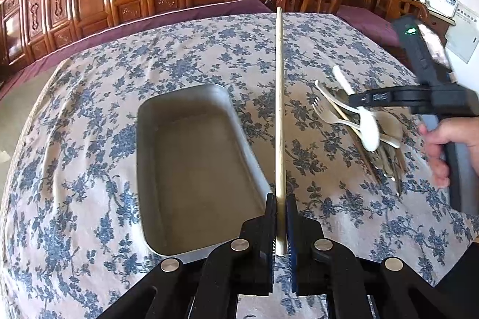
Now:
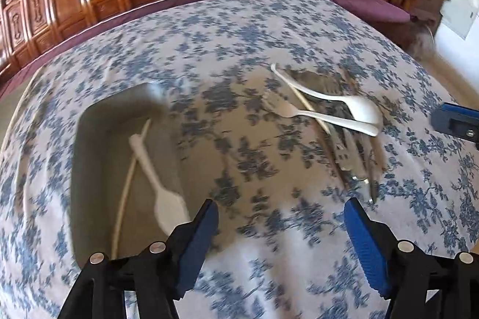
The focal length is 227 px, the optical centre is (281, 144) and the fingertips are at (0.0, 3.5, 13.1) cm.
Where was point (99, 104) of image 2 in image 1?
[158, 99]
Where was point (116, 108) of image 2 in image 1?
[175, 104]
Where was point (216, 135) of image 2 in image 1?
[271, 136]
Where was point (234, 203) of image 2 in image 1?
[293, 191]
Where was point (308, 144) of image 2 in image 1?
[347, 148]
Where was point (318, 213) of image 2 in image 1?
[359, 201]
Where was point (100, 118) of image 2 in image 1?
[157, 112]
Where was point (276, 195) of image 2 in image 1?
[326, 186]
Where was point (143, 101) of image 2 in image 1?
[204, 101]
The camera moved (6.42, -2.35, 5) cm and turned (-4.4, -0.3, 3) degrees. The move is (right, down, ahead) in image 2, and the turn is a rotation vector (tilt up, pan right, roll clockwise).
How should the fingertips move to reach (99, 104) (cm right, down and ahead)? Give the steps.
In image 1: (158, 99)
Lens distortion: too large to triangulate
Depth ≈ 21.5 cm
Right of the camera ≈ -23.1 cm
Down from the camera ≈ -5.1 cm
Offset = (right, down, depth) - fingertips = (-23.1, -5.1, 21.5) - (0.0, 3.5, 13.1) = (-23.1, -8.6, 8.4) cm
Would closing now pinch that exact spot? no
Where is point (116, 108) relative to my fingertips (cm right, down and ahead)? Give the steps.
In image 1: (175, 104)
Lens distortion: too large to triangulate
Depth ≈ 23.4 cm
Right of the camera ≈ -21.4 cm
Down from the camera ≈ -4.8 cm
Offset = (right, down, depth) - fingertips = (-21.4, -4.8, 23.4) - (0.0, 3.5, 13.1) = (-21.4, -8.3, 10.3) cm
Would closing now pinch that exact spot? no
